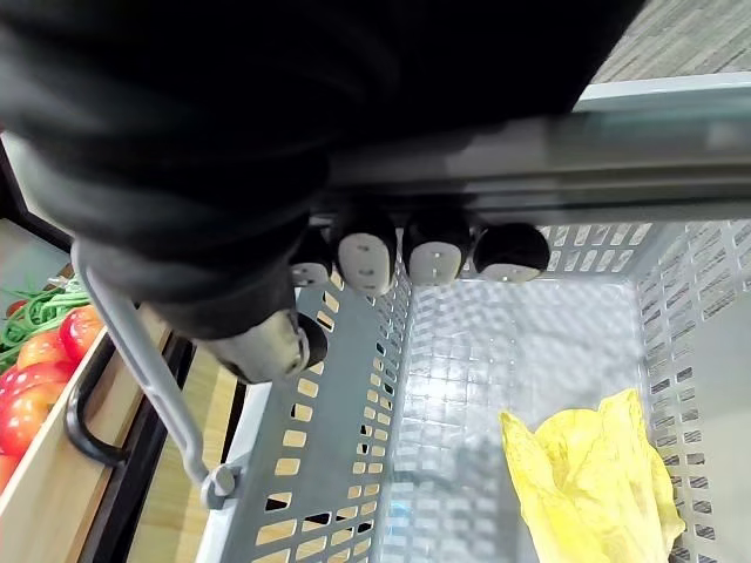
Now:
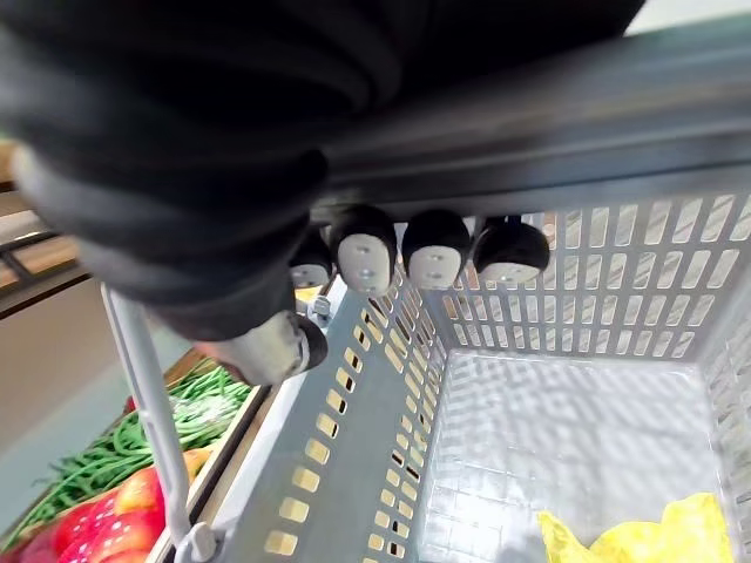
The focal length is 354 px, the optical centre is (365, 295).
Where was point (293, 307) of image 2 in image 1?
on the gripper
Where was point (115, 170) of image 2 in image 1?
on the gripper
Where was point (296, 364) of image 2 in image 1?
on the gripper
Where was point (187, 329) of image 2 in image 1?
on the gripper
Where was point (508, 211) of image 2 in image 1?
on the gripper
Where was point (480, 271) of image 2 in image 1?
on the gripper
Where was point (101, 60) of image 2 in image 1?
on the gripper
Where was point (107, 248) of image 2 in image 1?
on the gripper
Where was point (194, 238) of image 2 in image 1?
on the gripper
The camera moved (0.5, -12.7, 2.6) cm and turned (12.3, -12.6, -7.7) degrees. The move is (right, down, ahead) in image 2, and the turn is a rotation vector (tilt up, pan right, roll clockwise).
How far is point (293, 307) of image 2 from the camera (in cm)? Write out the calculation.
In image 1: it moves with the camera, so can't triangulate
Depth: about 8.7 cm
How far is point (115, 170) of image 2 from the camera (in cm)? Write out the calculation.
In image 1: it moves with the camera, so can't triangulate
Depth: about 4.4 cm
